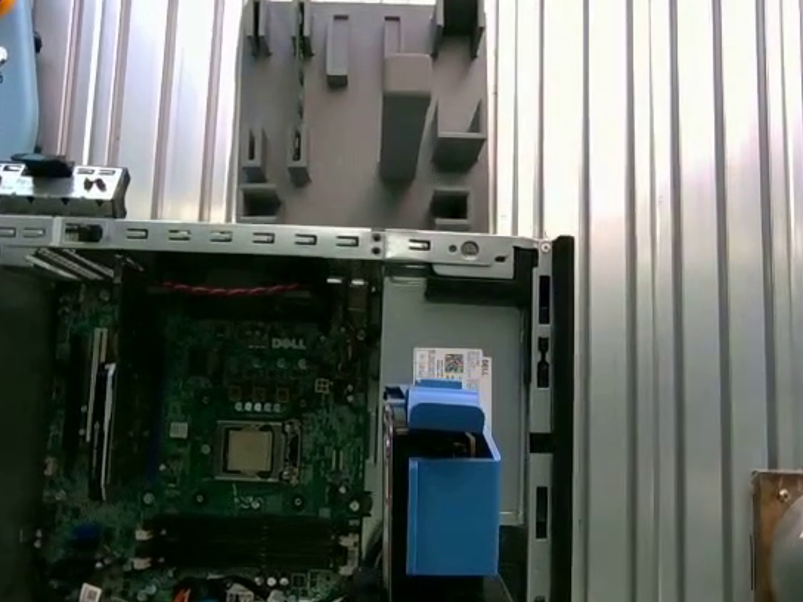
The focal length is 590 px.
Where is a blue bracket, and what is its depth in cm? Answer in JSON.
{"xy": [455, 490], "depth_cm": 12.5}
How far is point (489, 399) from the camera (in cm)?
31.6
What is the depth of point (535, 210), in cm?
49.1
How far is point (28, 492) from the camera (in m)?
0.424
